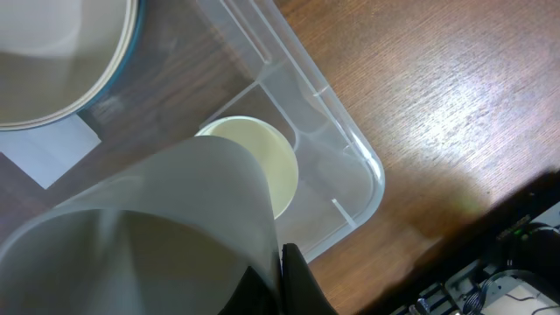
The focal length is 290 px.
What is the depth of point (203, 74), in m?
0.255
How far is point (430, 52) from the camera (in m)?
0.278
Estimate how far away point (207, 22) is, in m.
0.245
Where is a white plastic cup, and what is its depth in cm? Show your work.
Location: (243, 129)
Endpoints: (223, 118), (294, 193)
Size in the image = √((294 - 223)² + (193 - 118)²) = 103 px
True size ≈ 10.1 cm
Depth = focal length · true size / size in the image = 290 · 10.1 / 103 = 28.4 cm
